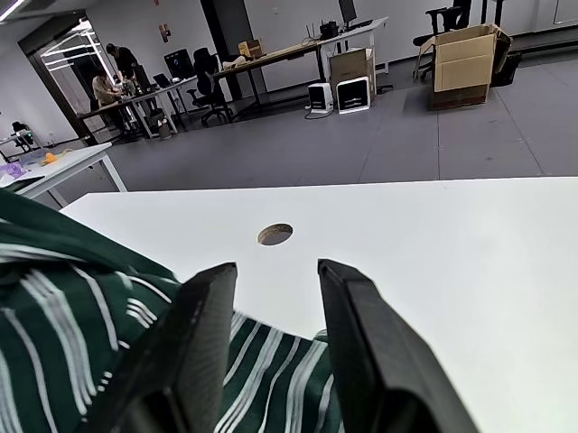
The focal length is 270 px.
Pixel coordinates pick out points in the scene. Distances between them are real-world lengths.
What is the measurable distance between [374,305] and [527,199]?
14.28 inches

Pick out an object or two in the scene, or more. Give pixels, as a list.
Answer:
- shirt [81, 297]

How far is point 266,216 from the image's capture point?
44.0 cm

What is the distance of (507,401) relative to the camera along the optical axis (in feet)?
0.589

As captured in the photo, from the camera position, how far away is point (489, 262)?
267 mm

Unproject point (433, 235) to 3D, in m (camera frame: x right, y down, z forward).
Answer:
(0.165, 0.001, 0.312)

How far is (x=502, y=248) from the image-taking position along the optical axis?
0.902 ft

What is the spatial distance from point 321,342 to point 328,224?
0.188m

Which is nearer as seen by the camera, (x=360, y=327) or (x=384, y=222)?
(x=360, y=327)

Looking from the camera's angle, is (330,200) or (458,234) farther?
(330,200)

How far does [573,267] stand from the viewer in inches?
9.45

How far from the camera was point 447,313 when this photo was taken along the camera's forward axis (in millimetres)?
240

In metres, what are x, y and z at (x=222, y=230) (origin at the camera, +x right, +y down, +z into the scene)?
(-0.106, -0.007, 0.446)

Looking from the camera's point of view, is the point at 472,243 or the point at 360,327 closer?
the point at 360,327

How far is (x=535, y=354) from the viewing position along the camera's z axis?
0.645 ft

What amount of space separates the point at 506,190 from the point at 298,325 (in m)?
0.307

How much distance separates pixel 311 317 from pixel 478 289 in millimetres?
154

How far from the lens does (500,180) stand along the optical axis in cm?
35.6
